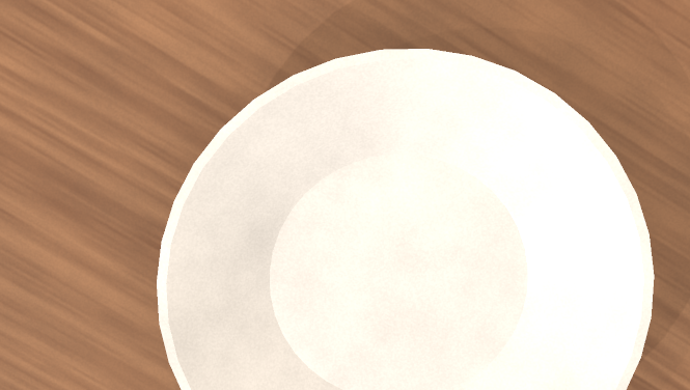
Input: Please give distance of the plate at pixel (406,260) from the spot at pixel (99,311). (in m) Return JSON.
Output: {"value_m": 0.106}
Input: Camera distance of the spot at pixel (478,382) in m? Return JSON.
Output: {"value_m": 0.258}
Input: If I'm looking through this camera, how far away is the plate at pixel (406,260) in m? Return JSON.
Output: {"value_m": 0.250}
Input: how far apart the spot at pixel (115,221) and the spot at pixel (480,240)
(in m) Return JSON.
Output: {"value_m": 0.121}
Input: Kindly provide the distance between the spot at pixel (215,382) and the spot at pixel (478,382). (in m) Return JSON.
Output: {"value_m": 0.088}
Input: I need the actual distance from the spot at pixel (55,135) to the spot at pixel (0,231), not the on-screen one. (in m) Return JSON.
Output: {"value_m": 0.039}
